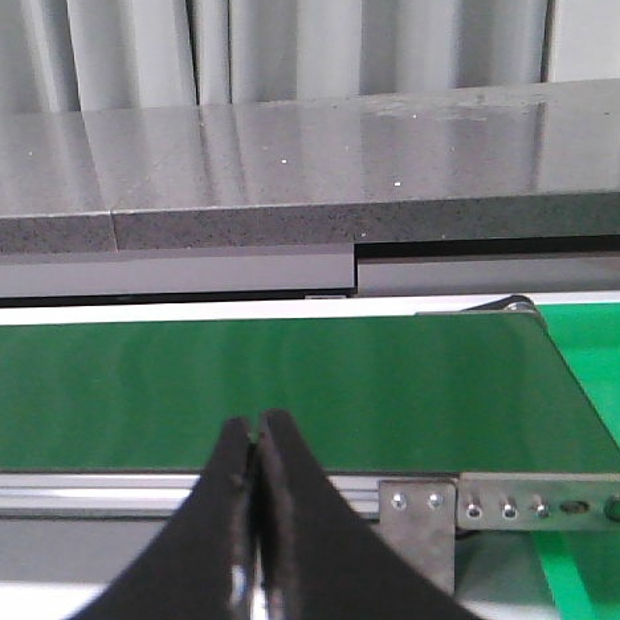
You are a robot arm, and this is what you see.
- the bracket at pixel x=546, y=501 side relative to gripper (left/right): right
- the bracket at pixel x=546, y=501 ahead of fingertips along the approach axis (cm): 13
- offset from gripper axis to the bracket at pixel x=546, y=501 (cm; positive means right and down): [12, 11]
